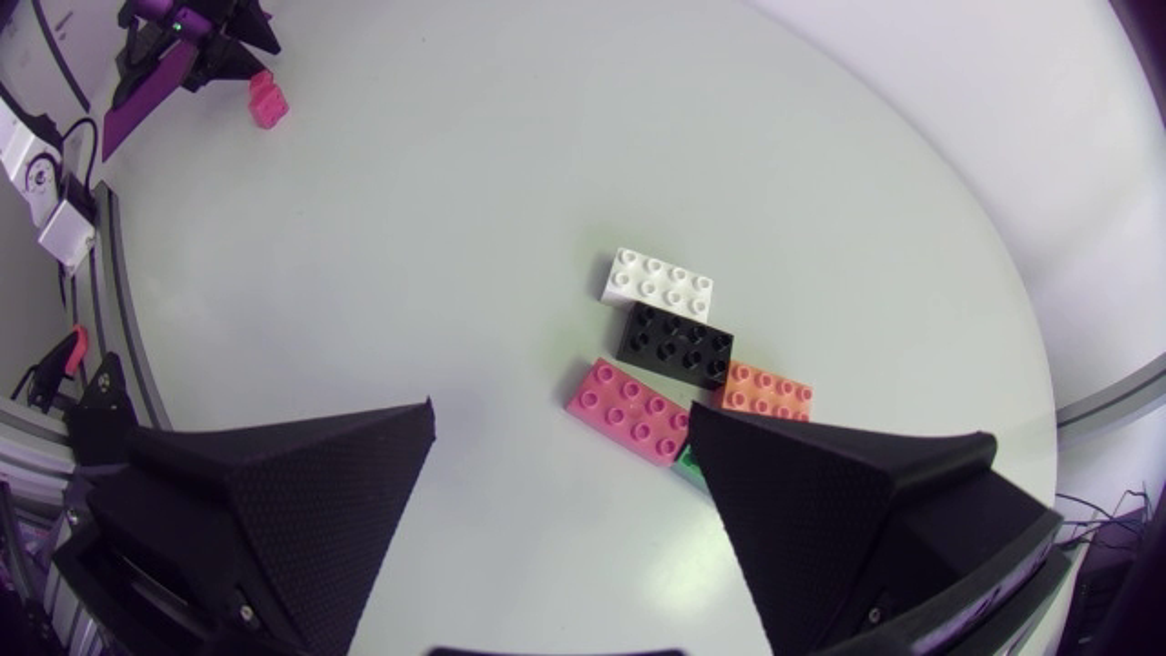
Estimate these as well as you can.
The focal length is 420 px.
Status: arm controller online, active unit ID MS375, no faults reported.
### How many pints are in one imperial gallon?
8 pints

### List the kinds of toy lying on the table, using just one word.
Bricks

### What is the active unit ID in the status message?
MS375

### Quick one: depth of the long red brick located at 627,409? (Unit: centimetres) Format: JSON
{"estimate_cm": 20.8}

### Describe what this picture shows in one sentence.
A black two-fingered gripper is over a pale table with white, black, pink, orange and green toy bricks grouped near the middle, and another gripper is at the top left by a small pink piece.

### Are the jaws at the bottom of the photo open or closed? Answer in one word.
Open

